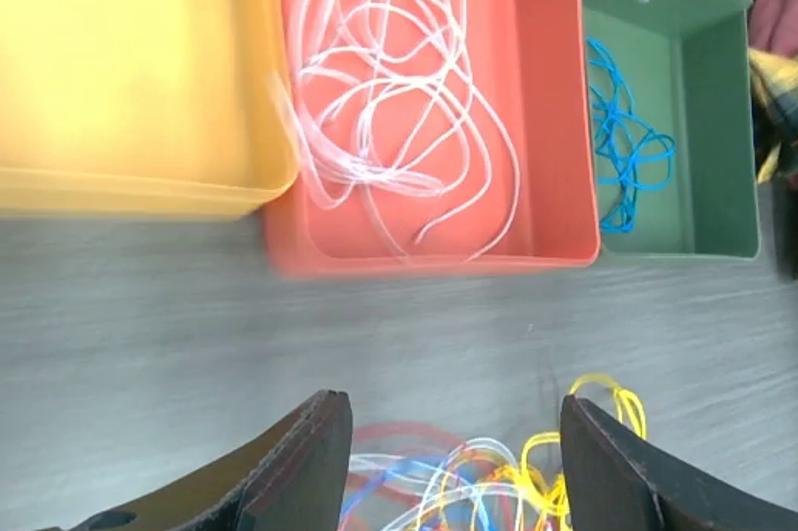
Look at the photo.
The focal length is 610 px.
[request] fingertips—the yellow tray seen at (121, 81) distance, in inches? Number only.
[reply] 9
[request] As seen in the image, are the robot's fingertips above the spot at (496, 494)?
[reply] yes
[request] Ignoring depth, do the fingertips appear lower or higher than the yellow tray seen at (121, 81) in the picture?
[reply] lower
